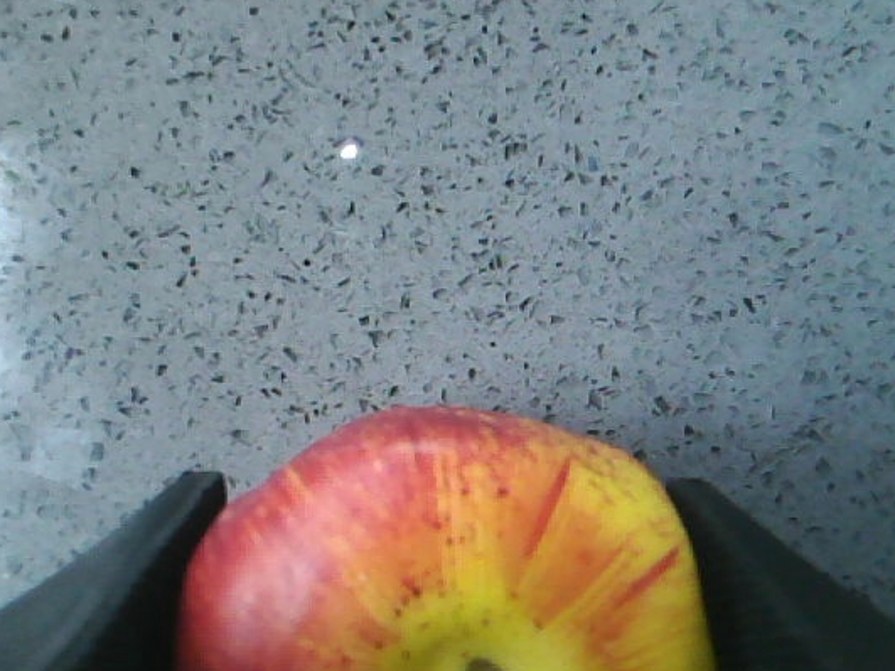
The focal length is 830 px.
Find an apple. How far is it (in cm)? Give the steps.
Position in the image: (454, 584)
Edges: (186, 583), (696, 583)
Size in the image = 696 - 186 = 510 px
True size ~ 5.7 cm
Distance = focal length * true size / size in the image = 830 * 5.7 / 510 = 9.3 cm
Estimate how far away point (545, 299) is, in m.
0.16
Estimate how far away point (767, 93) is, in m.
0.17
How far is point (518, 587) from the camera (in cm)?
8.5
